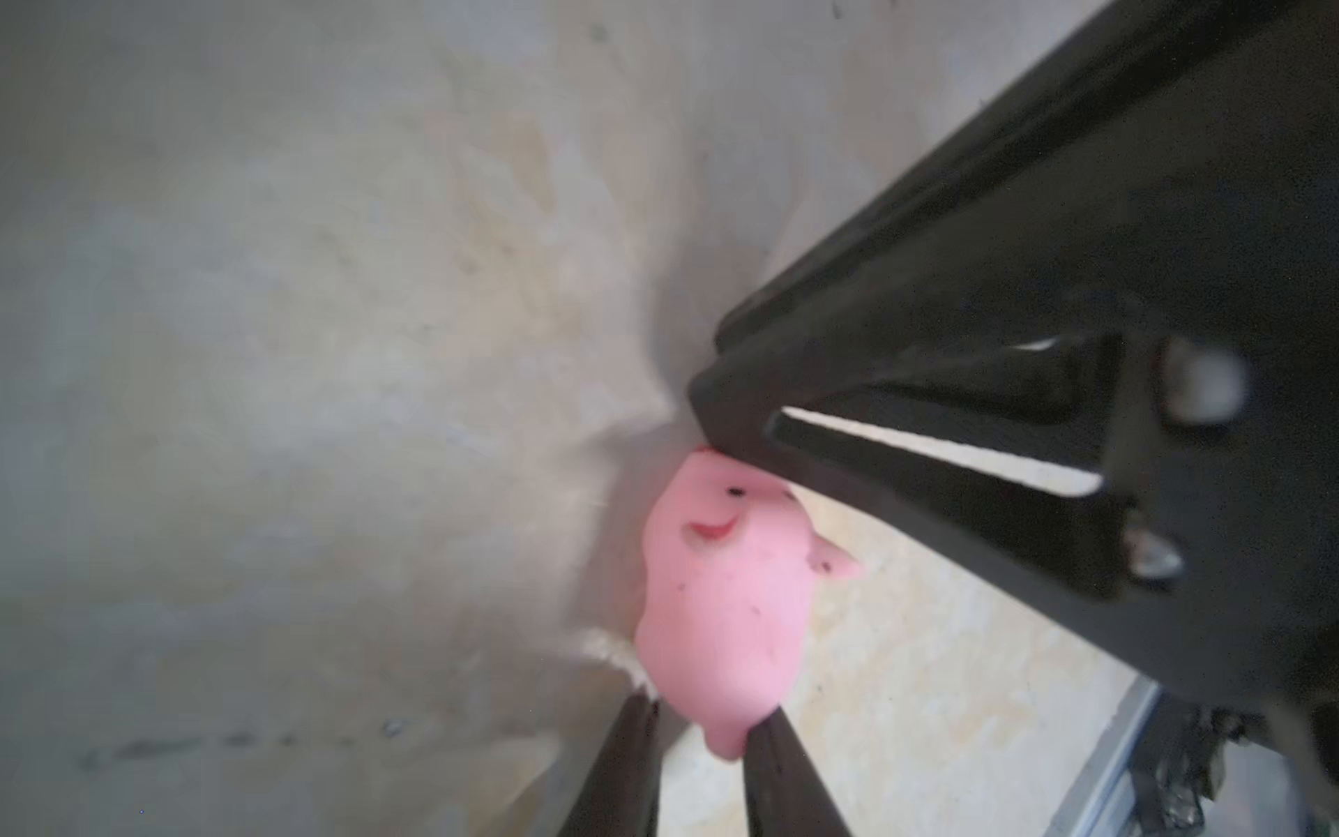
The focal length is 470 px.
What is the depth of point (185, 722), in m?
0.06
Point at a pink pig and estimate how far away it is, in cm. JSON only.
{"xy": [736, 553], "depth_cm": 8.0}
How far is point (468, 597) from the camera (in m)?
0.08
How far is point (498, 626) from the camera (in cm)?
7.9
